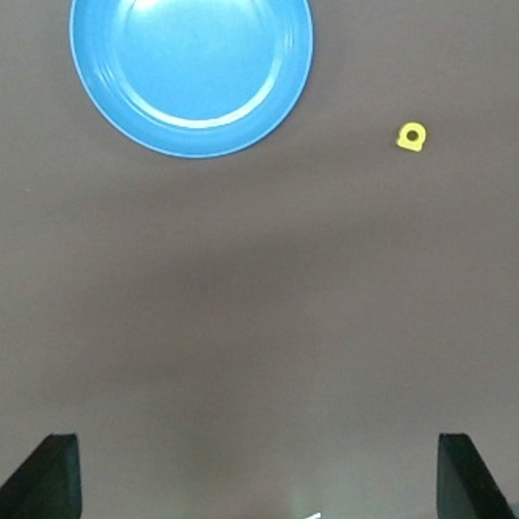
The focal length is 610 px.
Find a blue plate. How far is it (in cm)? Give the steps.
Location: (191, 24)
Endpoints: (71, 33), (311, 33)
Size in the image = 311 - 71 = 240 px
Physical size ~ 19.7 cm
Distance from the camera = focal length * physical size / size in the image = 610 * 19.7 / 240 = 50.1 cm
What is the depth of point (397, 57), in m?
0.54
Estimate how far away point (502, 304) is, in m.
0.63
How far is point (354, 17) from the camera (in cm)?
52.9
